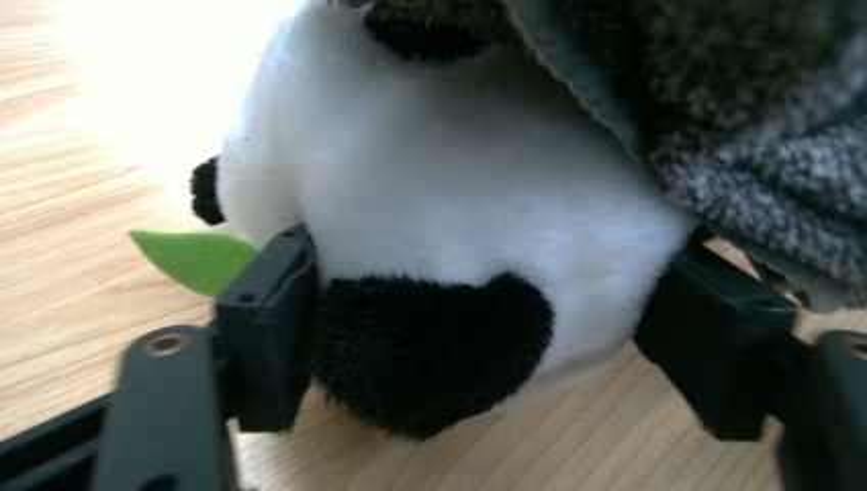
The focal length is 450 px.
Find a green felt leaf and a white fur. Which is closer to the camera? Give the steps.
Green felt leaf: at (203, 260), depth ≈ 11.9 cm
White fur: at (446, 170), depth ≈ 9.0 cm
Compare the depths: 9.0 < 11.9
Closer to the camera: white fur
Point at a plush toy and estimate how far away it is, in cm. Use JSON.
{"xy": [452, 127], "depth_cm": 8.9}
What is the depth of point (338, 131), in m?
0.096
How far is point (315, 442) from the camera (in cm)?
13.2
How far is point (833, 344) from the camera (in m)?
0.066
